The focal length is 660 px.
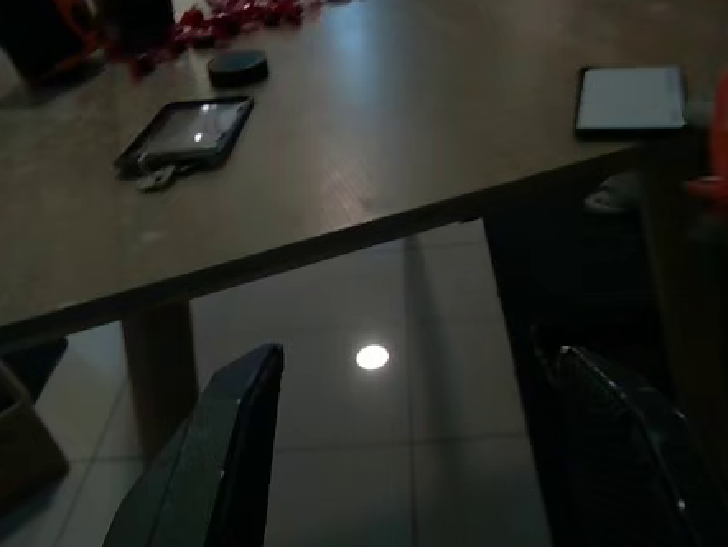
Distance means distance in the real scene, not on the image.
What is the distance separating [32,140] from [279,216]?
0.253 meters

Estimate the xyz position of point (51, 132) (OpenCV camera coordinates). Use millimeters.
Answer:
(-230, -104, 487)

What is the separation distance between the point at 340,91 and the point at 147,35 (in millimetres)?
275

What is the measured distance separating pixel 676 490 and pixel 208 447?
0.179 ft

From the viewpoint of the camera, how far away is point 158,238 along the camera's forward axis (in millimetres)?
336

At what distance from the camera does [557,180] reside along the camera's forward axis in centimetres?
33.5

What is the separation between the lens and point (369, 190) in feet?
1.122

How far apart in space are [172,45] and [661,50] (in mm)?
419

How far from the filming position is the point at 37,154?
45.5 centimetres

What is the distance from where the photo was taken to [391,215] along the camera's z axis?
12.54 inches

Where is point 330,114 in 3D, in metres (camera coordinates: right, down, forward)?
(-0.022, -0.104, 0.434)

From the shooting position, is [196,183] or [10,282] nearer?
[10,282]

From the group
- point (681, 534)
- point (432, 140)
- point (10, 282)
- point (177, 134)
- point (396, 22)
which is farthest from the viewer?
point (396, 22)

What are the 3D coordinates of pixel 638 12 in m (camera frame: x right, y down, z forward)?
(0.216, -0.205, 0.513)

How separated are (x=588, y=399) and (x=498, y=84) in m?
0.368

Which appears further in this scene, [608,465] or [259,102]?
[259,102]

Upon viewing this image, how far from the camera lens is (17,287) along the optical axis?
0.316m

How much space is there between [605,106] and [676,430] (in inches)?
12.90

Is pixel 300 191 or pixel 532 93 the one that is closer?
pixel 300 191

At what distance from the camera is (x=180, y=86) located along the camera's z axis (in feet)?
1.741

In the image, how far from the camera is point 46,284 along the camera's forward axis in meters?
0.315

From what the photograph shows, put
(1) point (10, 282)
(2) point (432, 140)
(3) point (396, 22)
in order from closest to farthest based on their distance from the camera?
(1) point (10, 282), (2) point (432, 140), (3) point (396, 22)

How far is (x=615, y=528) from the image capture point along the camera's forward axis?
3.32 inches
